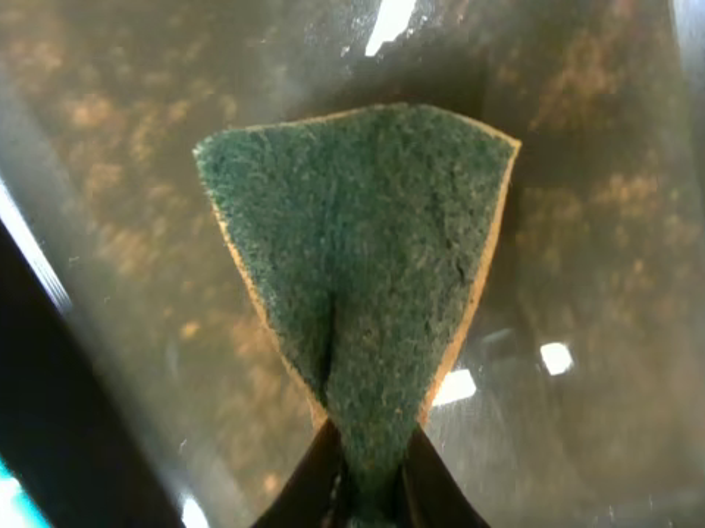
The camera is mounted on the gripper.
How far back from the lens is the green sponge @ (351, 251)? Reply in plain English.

Measured from the camera, the green sponge @ (351, 251) is 8.4 cm away.

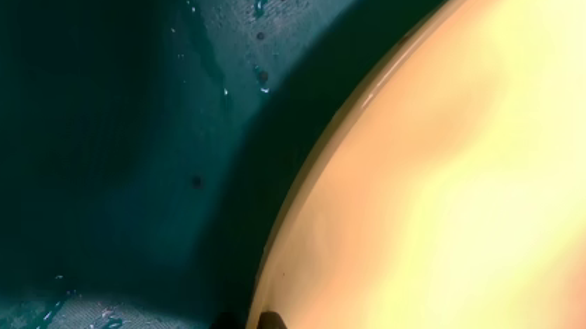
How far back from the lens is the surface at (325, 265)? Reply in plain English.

Measured from the camera, the surface at (325, 265) is 9.9 cm away.

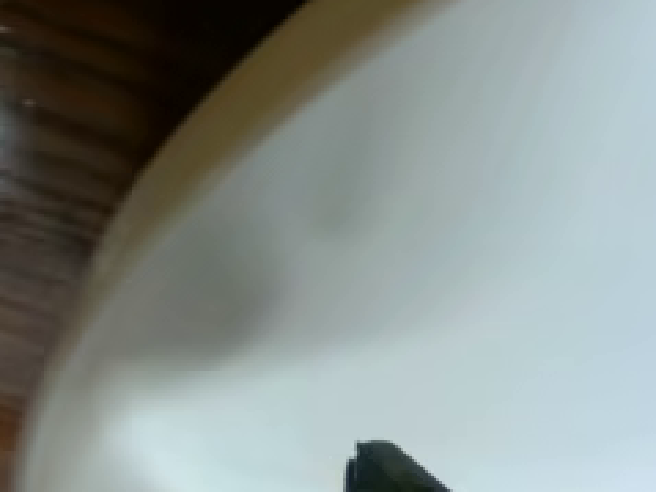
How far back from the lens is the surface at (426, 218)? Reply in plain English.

Measured from the camera, the surface at (426, 218) is 12.8 cm away.

